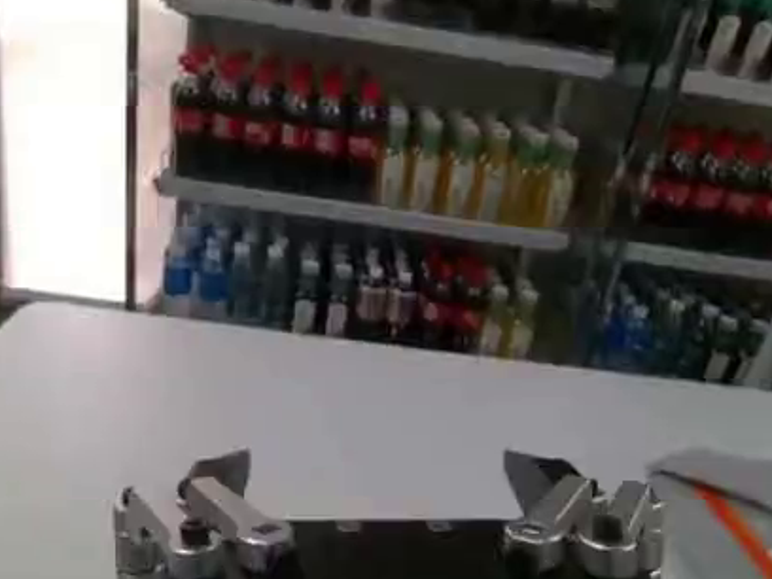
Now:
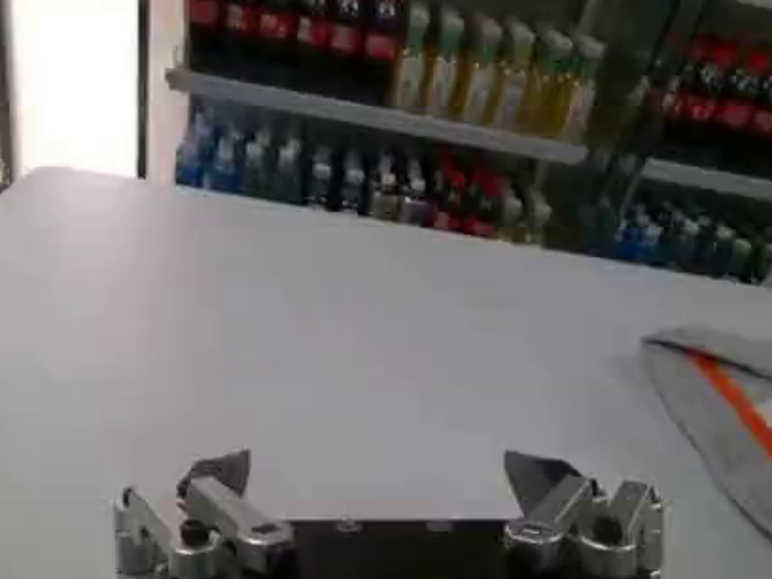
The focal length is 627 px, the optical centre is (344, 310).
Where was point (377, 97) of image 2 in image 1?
[362, 195]
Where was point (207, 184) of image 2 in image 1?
[195, 287]
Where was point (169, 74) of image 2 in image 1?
[156, 180]
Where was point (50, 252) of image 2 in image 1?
[33, 409]
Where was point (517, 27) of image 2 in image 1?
[493, 124]
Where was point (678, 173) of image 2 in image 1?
[659, 254]
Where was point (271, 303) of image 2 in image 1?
[262, 454]
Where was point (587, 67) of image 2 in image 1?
[563, 159]
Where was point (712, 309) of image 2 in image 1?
[710, 423]
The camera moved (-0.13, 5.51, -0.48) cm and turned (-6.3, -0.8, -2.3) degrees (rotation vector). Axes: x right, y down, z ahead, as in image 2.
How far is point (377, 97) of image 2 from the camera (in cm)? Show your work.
Same point in image 1: (362, 195)
Lens distortion: small
Corrected for the turn = (362, 195) rotated by (6.3, 0.8, 2.3) degrees = (378, 123)
Parallax in y = 123 − 97 = 26 px
Pixels from centre = 123 − 310 = -187 px
Depth = (focal length × move down − pixels from centre × move ahead) / parallax = (627 × 5.51 − (-187) × (-0.48)) / 26 = (3454.77 − 89.76) / 26 = 3365.01 / 26 = 129.4 cm
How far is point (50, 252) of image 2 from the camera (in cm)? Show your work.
Same point in image 1: (33, 409)
Lens distortion: small
Corrected for the turn = (33, 409) rotated by (6.3, 0.8, 2.3) degrees = (45, 327)
Parallax in y = 327 − 252 = 75 px
Pixels from centre = 327 − 310 = 17 px
Depth = (focal length × move down − pixels from centre × move ahead) / parallax = (627 × 5.51 − 17 × (-0.48)) / 75 = (3454.77 − (-8.16)) / 75 = 3462.93 / 75 = 46.2 cm
